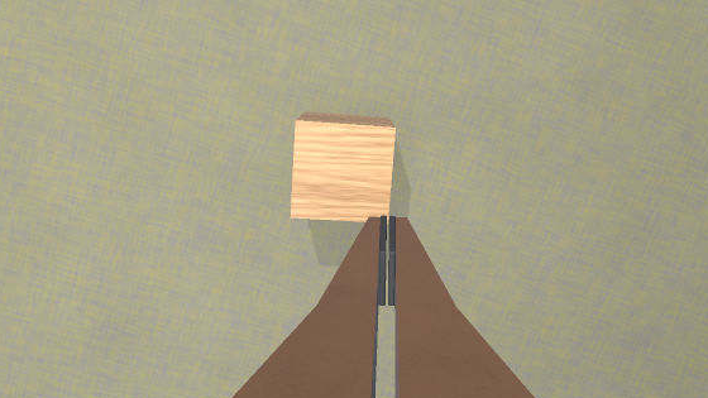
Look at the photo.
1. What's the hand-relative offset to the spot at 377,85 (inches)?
Left 0.3 inches, up 0.2 inches and forward 8.1 inches.
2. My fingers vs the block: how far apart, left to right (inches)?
Left 1.1 inches.
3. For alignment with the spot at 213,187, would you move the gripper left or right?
Left.
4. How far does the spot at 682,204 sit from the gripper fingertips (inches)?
Roughly 12.2 inches.
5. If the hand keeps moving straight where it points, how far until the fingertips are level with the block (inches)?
Roughly 5.4 inches.
